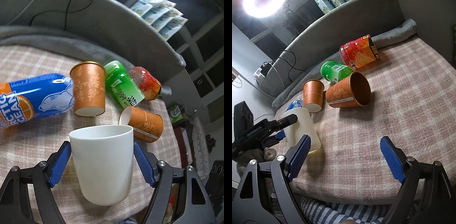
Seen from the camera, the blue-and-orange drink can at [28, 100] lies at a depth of 94 millimeters.
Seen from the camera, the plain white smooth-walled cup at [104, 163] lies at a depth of 85 millimeters.
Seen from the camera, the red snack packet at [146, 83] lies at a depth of 264 millimeters.
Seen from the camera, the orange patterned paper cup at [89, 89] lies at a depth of 158 millimeters.
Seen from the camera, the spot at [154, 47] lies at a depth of 297 millimeters.
